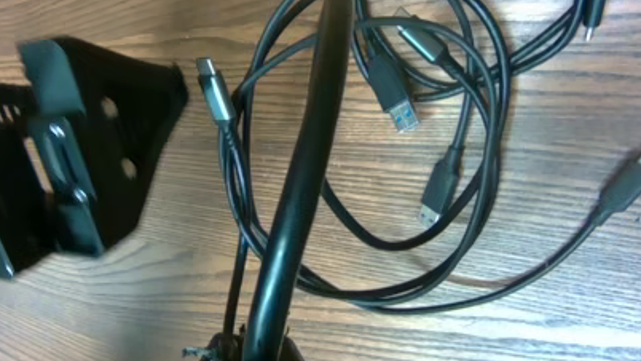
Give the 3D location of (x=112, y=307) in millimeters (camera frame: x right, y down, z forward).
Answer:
(-196, 120, 470)

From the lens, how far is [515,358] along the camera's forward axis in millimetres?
301

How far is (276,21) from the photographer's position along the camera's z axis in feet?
0.92

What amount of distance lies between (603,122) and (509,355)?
0.450ft

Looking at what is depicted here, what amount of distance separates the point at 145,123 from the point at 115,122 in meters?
0.02

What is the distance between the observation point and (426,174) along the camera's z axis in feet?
0.96

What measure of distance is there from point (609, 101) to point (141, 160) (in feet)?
0.67

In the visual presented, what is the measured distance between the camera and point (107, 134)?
15.3cm

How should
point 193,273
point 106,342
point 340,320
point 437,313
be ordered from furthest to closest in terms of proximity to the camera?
point 106,342 → point 193,273 → point 340,320 → point 437,313

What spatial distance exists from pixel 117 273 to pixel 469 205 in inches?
12.49

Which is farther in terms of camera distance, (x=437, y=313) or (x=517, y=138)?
(x=437, y=313)

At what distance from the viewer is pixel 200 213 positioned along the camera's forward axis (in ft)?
1.25

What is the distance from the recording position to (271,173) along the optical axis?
1.117 ft

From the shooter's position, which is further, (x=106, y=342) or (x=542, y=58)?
(x=106, y=342)

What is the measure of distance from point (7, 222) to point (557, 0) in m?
0.24

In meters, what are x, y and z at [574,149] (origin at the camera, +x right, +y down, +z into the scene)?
(0.118, -0.015, 0.256)

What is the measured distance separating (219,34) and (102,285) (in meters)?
0.28

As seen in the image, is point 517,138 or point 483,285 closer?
point 517,138

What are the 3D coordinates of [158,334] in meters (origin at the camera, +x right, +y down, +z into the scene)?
(-0.144, 0.137, 0.448)

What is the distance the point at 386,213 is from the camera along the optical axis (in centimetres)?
31.1

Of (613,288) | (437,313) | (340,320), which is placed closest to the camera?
(613,288)

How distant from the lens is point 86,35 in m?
0.38

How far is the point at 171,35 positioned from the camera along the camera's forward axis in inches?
13.57
